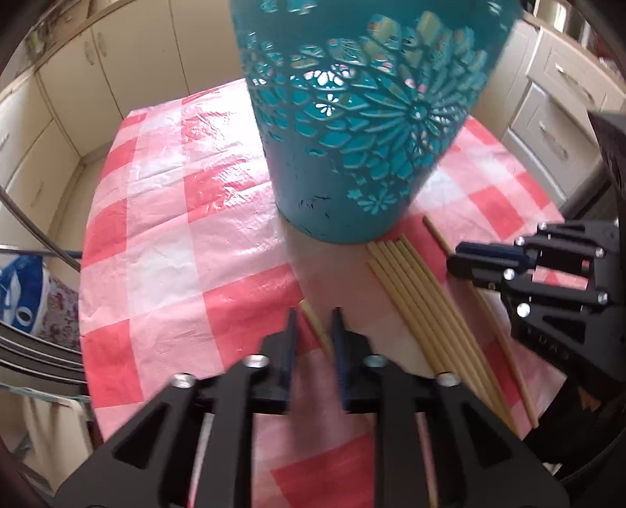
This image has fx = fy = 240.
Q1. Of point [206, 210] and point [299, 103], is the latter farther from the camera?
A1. nope

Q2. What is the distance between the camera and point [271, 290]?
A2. 145mm

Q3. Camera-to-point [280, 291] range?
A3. 145mm

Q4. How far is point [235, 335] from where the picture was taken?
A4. 131mm

